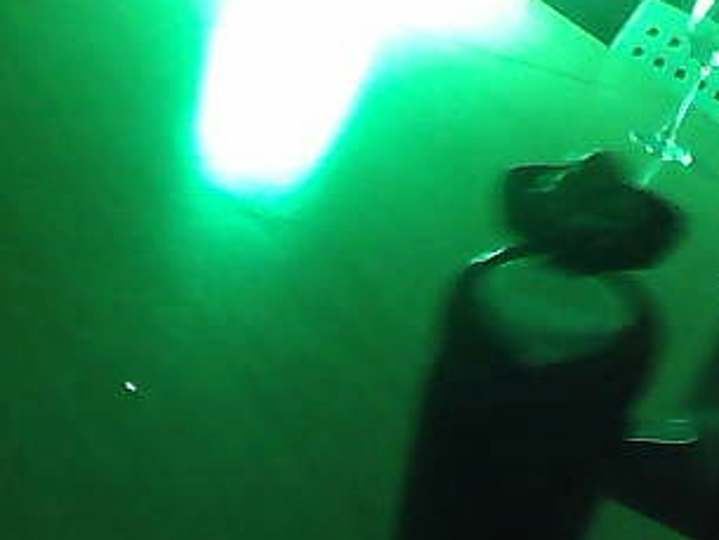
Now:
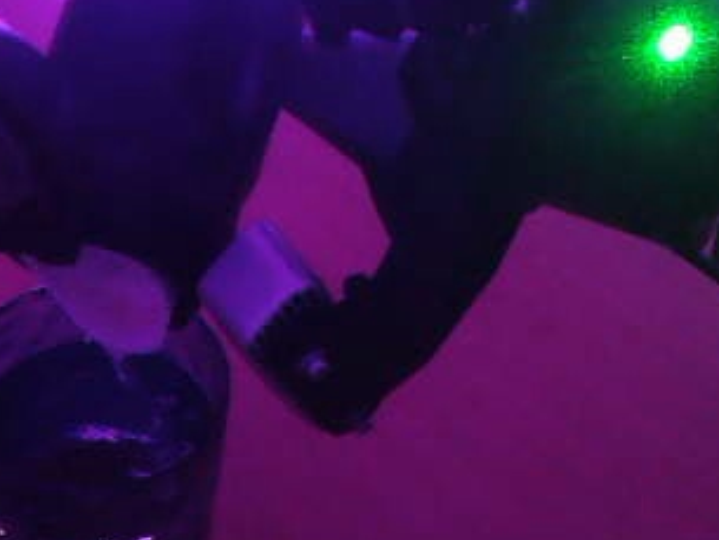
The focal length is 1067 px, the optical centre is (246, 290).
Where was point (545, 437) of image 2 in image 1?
out of view
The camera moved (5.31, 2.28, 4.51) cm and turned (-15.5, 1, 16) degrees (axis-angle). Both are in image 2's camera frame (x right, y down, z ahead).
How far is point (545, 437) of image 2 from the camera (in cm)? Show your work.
Match in image 1: out of view, so can't triangulate
Estimated depth ≈ 41.3 cm
